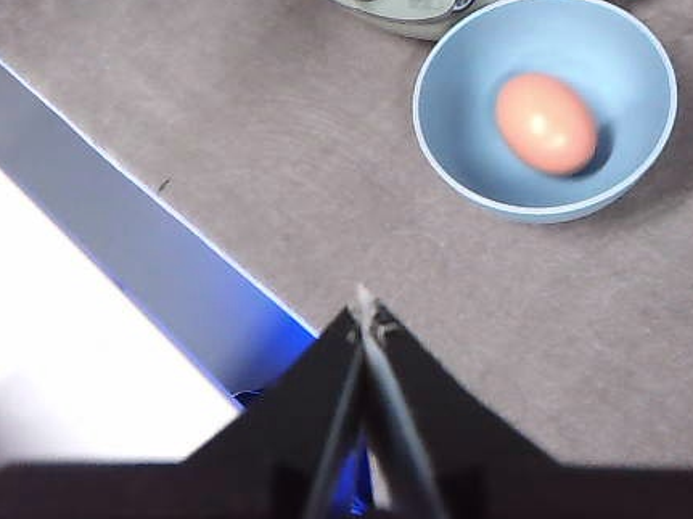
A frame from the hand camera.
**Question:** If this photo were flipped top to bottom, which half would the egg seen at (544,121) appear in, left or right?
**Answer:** Right

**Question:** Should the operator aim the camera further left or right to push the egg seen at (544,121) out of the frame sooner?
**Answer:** Left

